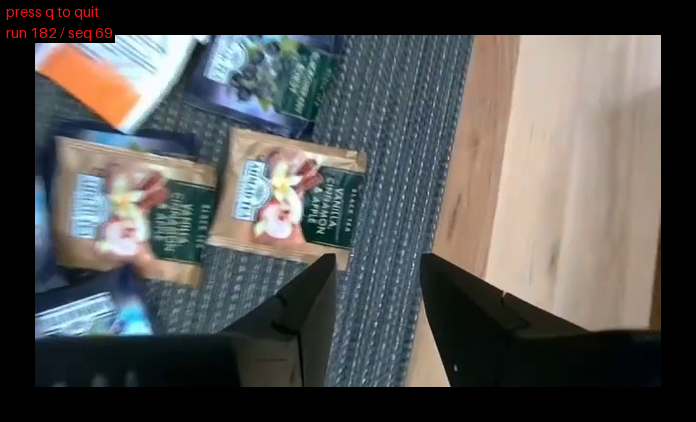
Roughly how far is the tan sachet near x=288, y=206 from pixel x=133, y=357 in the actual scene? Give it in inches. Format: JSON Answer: {"result_in": 5.7}
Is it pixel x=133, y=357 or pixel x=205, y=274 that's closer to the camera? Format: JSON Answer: {"result": "pixel x=133, y=357"}
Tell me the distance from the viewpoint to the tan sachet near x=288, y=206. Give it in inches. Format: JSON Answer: {"result_in": 7.0}
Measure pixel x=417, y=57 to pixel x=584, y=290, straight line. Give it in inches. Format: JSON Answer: {"result_in": 6.9}
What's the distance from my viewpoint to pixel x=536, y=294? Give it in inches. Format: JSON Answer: {"result_in": 7.3}
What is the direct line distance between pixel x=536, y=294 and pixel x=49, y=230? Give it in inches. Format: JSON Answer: {"result_in": 10.8}
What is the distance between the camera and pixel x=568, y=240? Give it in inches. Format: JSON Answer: {"result_in": 7.5}
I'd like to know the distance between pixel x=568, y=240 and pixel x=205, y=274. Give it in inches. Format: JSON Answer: {"result_in": 8.4}
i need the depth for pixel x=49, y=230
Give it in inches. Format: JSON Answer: {"result_in": 6.6}
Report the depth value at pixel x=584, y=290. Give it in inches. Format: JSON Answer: {"result_in": 7.5}
